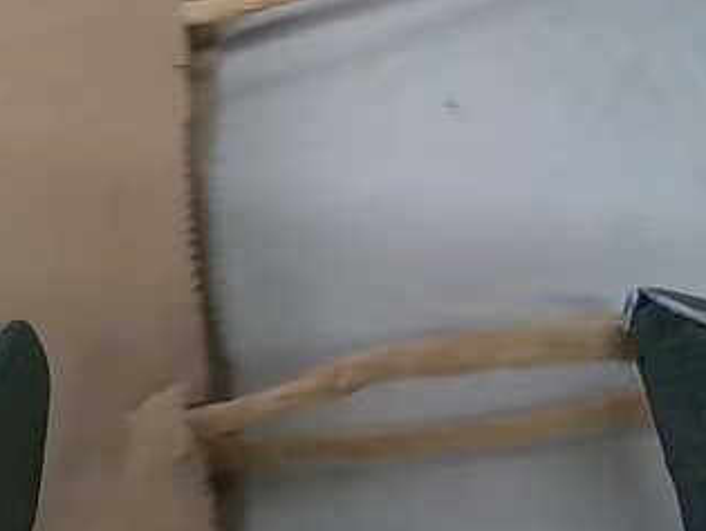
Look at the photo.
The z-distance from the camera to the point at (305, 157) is 130 mm.
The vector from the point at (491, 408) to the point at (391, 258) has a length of 25 mm.
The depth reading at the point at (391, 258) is 120 mm.
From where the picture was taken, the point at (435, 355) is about 109 mm away.
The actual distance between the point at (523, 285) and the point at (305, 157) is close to 37 mm.
